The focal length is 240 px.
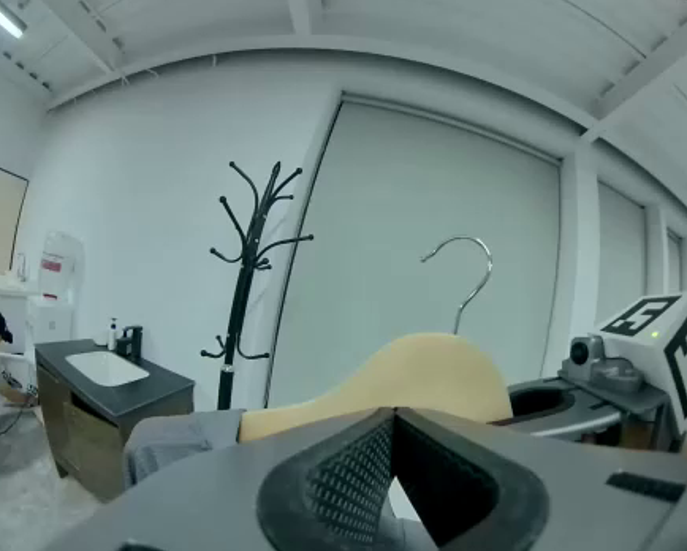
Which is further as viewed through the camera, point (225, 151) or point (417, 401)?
point (225, 151)

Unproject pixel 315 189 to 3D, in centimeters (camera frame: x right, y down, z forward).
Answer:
(-16.3, -48.5, 134.0)

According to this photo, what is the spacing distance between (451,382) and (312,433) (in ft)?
0.288

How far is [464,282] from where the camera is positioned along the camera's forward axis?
117.7cm

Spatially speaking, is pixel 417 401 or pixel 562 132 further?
pixel 562 132

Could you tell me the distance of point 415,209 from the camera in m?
1.260

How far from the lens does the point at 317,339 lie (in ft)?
4.029

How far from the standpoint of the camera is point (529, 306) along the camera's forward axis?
3.647ft

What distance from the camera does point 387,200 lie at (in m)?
1.284

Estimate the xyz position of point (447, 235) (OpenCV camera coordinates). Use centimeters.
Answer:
(55.9, -23.1, 122.1)

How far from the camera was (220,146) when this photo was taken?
126.6cm

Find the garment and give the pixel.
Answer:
(178, 448)

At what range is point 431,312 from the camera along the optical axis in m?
1.177

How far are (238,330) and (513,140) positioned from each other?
1.898 meters

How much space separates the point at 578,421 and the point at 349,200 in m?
1.332

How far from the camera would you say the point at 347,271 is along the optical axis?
125.5 centimetres

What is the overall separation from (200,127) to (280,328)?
1.317 metres
